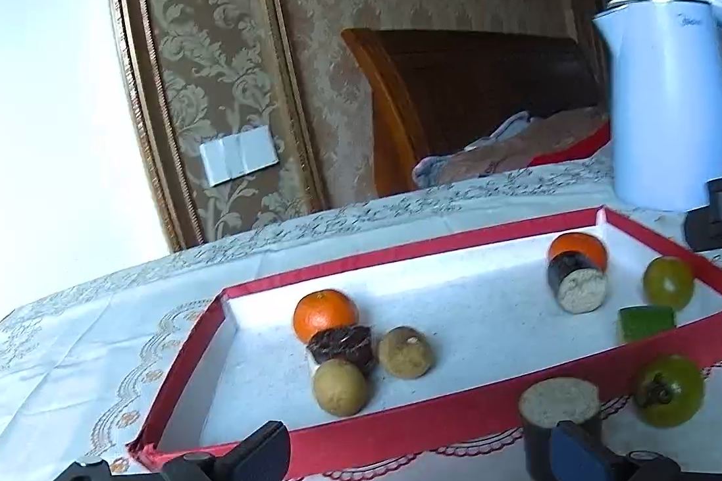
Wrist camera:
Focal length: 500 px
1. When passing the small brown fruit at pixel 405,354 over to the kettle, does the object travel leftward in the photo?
no
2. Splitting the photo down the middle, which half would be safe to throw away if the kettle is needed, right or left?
left
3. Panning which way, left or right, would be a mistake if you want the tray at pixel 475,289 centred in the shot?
left
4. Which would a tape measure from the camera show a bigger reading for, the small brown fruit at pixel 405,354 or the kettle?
the kettle
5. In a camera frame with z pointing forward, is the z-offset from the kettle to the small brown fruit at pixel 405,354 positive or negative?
negative
